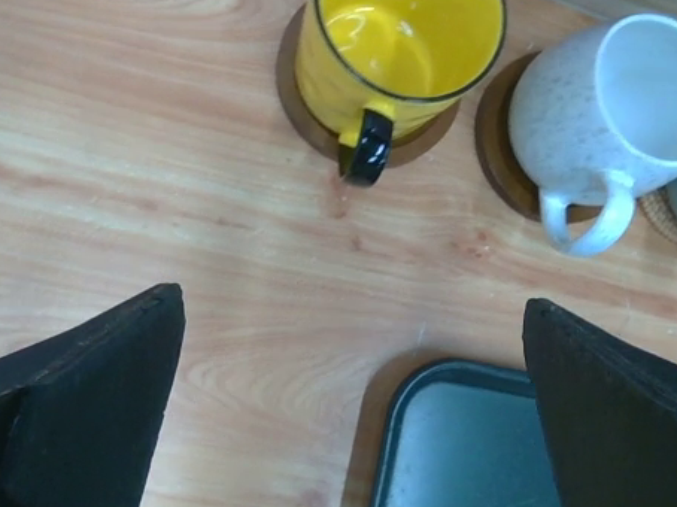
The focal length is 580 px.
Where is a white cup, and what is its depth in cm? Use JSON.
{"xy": [601, 146], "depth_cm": 27.7}
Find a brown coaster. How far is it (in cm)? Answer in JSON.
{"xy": [409, 146], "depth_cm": 33.6}
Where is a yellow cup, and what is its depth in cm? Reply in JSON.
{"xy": [406, 15], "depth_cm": 32.5}
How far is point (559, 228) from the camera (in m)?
0.319
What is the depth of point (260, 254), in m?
0.319
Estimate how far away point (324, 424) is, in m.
0.317
